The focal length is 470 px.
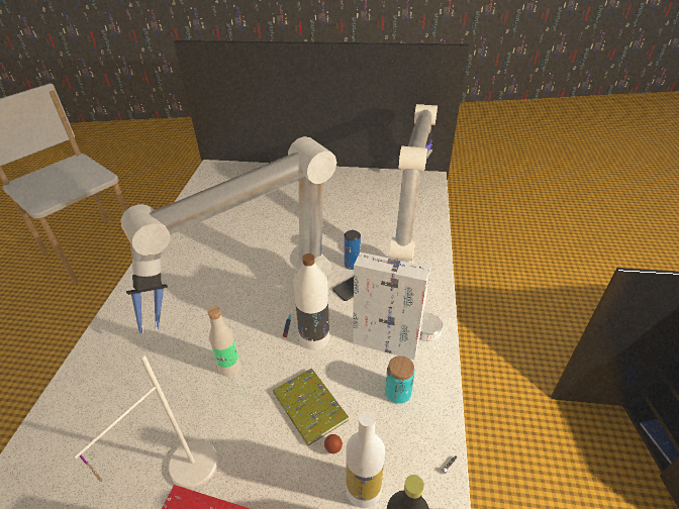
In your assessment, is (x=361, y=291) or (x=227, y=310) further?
(x=227, y=310)

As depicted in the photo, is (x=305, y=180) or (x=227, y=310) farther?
(x=227, y=310)

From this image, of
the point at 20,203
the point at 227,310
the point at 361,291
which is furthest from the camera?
the point at 20,203

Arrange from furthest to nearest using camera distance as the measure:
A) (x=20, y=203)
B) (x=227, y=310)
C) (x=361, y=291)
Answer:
(x=20, y=203) → (x=227, y=310) → (x=361, y=291)

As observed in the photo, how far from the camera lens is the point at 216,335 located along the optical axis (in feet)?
3.79

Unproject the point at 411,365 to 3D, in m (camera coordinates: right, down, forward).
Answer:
(0.174, 0.268, 1.136)

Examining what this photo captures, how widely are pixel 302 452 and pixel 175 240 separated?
3.100 ft

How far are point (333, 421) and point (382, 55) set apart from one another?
4.285ft

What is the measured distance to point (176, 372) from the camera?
4.151 ft

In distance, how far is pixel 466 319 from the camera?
221.3cm

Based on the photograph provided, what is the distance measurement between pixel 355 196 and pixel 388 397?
0.93 meters

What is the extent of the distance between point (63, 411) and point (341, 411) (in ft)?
2.34

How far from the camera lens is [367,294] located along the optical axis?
1.18 meters

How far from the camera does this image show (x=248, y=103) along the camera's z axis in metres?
1.93

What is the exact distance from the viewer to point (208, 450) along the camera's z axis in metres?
1.08

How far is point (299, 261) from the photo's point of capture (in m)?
1.42

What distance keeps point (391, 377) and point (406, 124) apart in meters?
1.14

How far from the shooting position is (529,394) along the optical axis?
1913mm

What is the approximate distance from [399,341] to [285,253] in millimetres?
562

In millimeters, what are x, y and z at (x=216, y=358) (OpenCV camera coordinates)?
(-321, 270, 1209)

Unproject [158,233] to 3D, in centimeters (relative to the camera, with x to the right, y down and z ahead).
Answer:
(-43.9, -5.0, 111.6)

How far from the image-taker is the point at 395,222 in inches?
69.21
